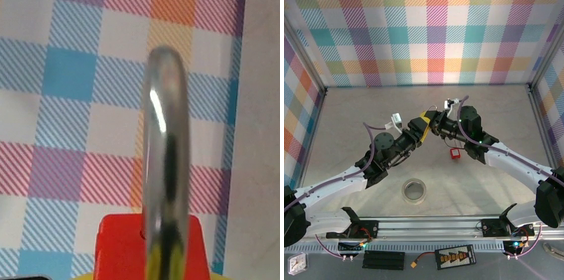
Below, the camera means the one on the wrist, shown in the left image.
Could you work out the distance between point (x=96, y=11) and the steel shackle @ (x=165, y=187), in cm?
70.5 centimeters

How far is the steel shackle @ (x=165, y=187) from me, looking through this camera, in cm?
5.1 centimeters

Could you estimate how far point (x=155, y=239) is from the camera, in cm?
5.2 centimeters

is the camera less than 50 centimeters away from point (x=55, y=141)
no

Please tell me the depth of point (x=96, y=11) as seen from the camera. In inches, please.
27.9 inches

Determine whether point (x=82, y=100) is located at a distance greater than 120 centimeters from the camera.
no

